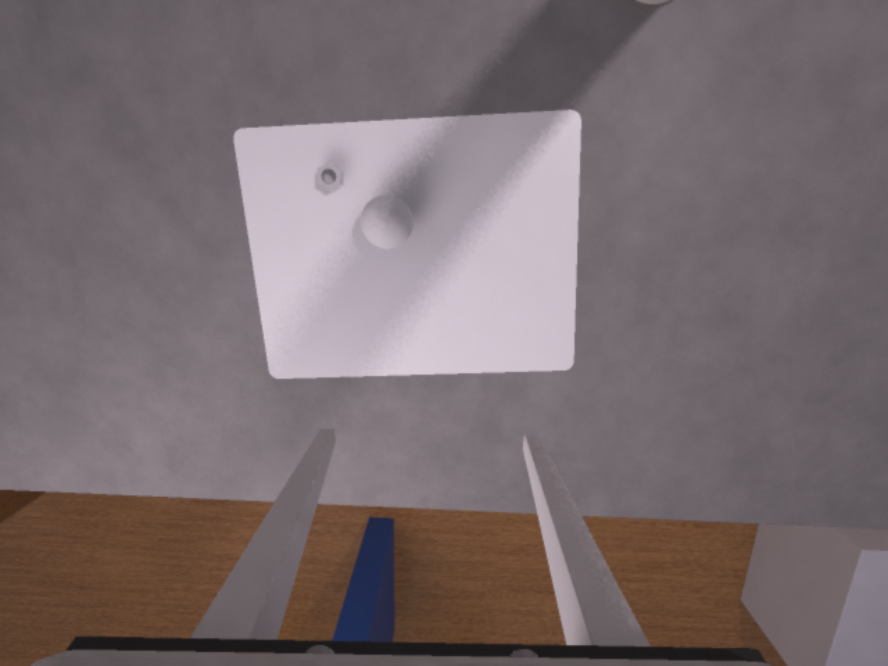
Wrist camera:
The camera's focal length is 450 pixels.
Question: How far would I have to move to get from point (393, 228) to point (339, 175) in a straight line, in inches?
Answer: 3.7 inches.

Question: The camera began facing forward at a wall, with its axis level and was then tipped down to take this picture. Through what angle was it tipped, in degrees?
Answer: 75 deg.

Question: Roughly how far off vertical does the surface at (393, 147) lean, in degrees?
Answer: 90 deg.

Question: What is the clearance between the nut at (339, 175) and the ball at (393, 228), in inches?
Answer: 1.6 inches.

